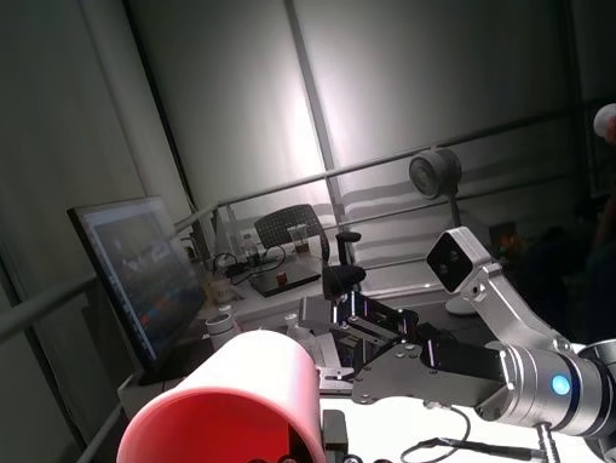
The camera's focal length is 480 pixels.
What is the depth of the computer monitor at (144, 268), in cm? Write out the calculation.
True size ≈ 35.4 cm
Edges: (113, 204), (178, 338)
Size in the image = √((178 - 113)² + (338 - 204)²) = 149 px
Depth = focal length × true size / size in the image = 480 × 35.4 / 149 = 114.0 cm
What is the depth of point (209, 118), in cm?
307.8
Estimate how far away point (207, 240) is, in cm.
326.3
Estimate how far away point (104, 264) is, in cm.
93.5
